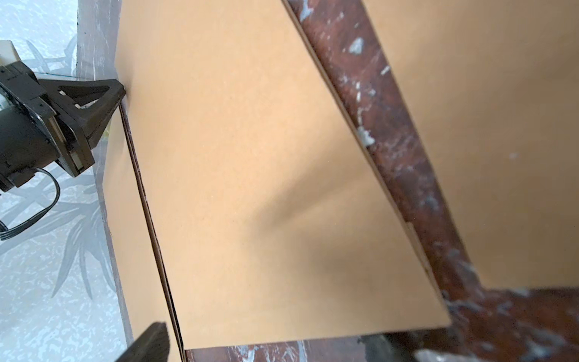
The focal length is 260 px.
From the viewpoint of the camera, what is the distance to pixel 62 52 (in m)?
0.592

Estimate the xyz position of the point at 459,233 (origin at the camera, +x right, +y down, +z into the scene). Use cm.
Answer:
(4.6, 1.3, 7.5)

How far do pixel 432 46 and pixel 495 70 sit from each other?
0.016 m

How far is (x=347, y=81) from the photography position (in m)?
0.097

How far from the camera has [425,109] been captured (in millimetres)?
78

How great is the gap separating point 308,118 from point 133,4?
0.256 m

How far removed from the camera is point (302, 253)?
11.6cm

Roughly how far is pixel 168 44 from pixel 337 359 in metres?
0.216

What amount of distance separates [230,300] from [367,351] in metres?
0.099

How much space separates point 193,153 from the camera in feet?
0.572

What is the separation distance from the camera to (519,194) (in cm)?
6.6

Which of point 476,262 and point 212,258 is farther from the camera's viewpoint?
point 212,258

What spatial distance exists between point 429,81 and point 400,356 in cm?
7.4

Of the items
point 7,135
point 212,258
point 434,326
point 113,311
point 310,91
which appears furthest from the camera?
point 113,311

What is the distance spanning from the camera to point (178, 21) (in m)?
0.171

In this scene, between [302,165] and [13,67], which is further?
[13,67]

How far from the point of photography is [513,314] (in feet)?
0.233

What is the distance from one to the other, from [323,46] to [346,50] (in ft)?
0.036

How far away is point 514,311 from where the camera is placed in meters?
0.071

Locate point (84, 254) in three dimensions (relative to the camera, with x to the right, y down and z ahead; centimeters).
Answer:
(-48.8, 16.2, 55.7)

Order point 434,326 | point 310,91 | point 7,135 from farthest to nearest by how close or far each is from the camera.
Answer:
point 7,135, point 310,91, point 434,326

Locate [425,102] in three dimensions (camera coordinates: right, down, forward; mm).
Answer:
(38, -21, 78)

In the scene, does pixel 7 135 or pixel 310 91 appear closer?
pixel 310 91
